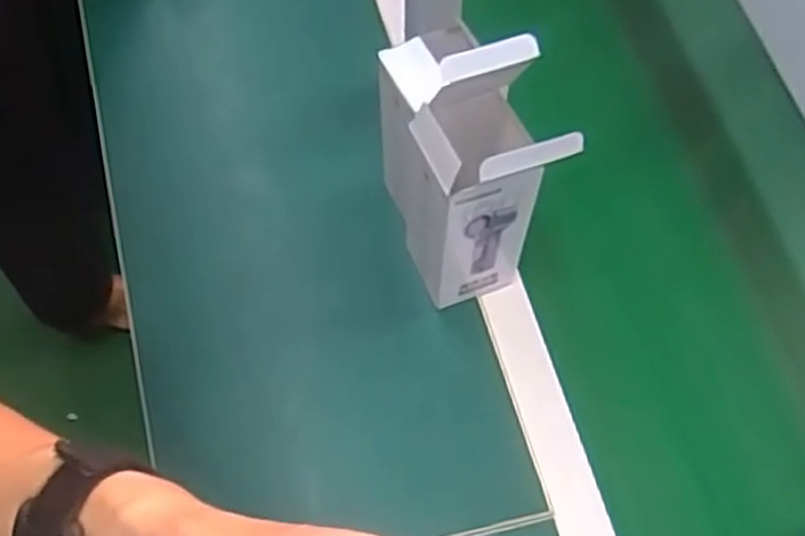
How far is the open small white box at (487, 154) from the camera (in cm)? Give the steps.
Opposite edges: (462, 30), (462, 302)
Real size ≈ 20.9 cm
Size in the image = 302 - 30 = 272 px
Focal length ≈ 880 px
Distance = focal length * real size / size in the image = 880 * 20.9 / 272 = 67.6 cm
